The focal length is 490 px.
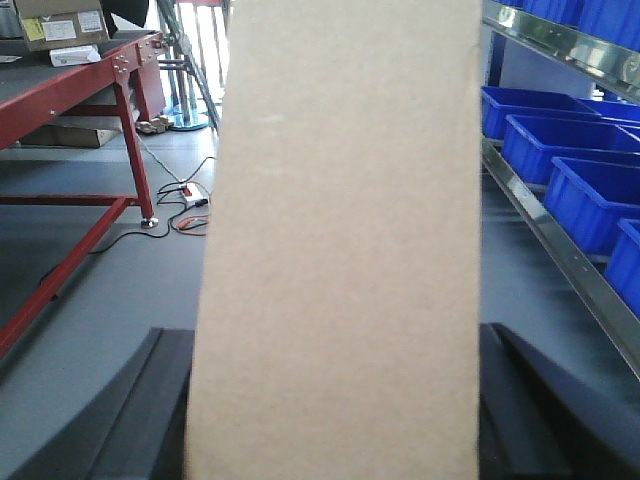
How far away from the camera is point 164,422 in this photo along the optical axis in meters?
0.075

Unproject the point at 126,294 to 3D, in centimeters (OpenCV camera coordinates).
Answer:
(-73.0, 26.8, 188.5)

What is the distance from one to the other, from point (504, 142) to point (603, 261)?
0.816m

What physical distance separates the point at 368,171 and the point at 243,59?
0.097 feet

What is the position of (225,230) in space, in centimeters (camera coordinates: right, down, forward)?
(-1.5, 0.1, 8.2)

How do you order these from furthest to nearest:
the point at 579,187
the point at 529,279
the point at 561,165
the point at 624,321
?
the point at 529,279 → the point at 561,165 → the point at 579,187 → the point at 624,321

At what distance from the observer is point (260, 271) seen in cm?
8.0

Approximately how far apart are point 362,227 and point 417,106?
23mm

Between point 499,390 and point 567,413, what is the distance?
0.013 meters

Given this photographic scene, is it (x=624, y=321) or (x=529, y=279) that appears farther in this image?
(x=529, y=279)

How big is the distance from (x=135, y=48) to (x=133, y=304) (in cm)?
108.7

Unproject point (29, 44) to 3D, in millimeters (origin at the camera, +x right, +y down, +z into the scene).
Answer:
(-970, -602, 1671)

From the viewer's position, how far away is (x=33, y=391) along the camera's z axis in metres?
1.498

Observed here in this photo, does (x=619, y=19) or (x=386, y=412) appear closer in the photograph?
(x=386, y=412)

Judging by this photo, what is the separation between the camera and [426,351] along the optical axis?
78 millimetres

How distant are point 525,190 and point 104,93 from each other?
1664 mm

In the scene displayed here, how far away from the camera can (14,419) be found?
1410 mm

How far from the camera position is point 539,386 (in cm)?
8.3

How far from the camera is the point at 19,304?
6.076 feet

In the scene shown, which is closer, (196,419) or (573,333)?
(196,419)

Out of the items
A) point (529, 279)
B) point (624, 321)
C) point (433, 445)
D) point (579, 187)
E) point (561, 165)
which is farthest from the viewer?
point (529, 279)

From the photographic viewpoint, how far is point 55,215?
2.448 m

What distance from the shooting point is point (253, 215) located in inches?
3.22
